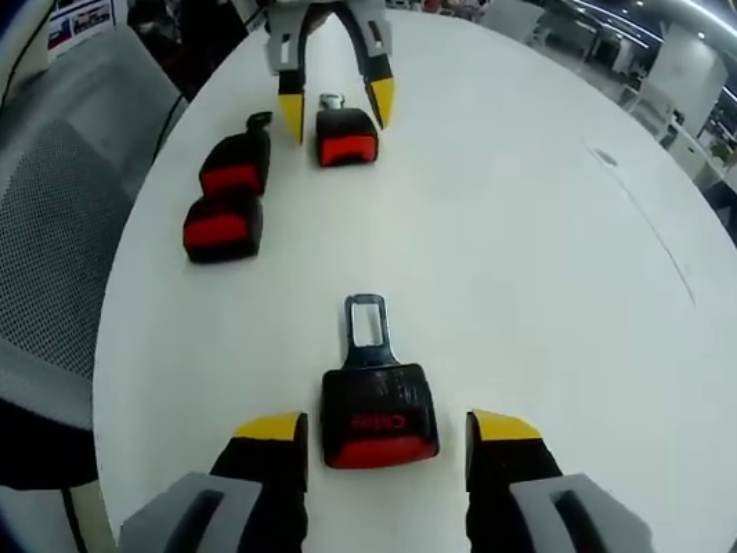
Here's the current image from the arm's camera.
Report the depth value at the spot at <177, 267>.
0.181 meters

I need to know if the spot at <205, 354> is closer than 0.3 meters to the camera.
Yes

